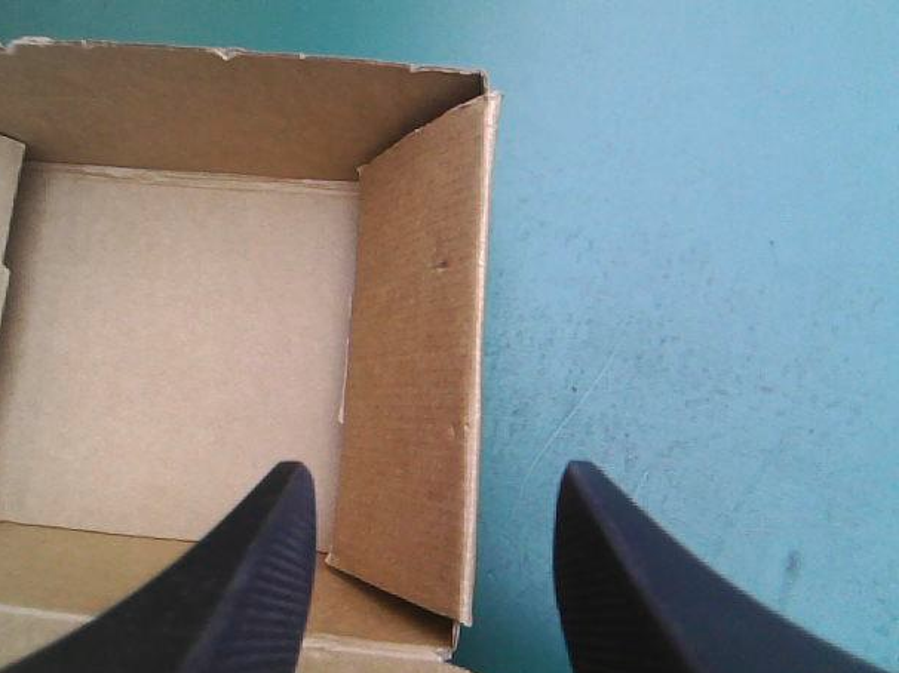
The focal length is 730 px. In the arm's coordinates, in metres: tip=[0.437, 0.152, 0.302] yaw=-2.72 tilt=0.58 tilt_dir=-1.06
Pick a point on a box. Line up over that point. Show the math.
Box: pixel (235, 288)
Where the gripper would land: (449, 495)
Error right in the picture: about -0.095 m
Error up in the picture: about 0.086 m
Picture right, in the arm's axes = (cos(yaw), sin(yaw)) = (cos(-2.72), sin(-2.72)) = (-0.912, -0.409)
Picture up, in the arm's axes = (-sin(yaw), cos(yaw)) = (0.409, -0.912)
Move = error right * picture right + error up * picture up = -0.095 * (-0.912, -0.409) + 0.086 * (0.409, -0.912) = (0.122, -0.040) m
New position = tip + move = (0.437, 0.152) + (0.122, -0.040) = (0.559, 0.112) m
Length of the move = sqrt(0.122^2 + (-0.040)^2) = 0.128 m
Lined up before the move (within 0.02 m)? 0.128 >= 0.02, so no
